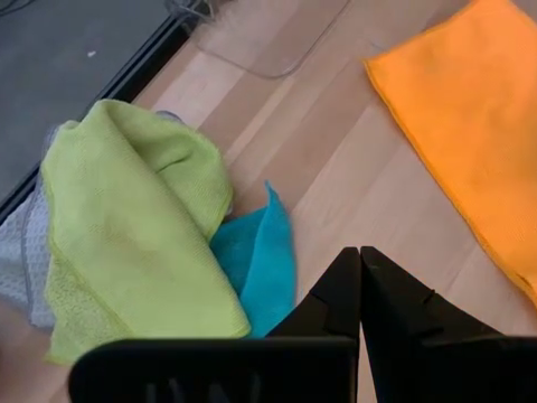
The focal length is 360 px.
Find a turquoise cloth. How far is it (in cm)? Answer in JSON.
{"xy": [253, 246], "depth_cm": 29.2}
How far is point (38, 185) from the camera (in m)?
0.322
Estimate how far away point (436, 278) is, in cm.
27.0
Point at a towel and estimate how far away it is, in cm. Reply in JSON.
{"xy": [138, 188], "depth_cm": 26.3}
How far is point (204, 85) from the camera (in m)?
0.386
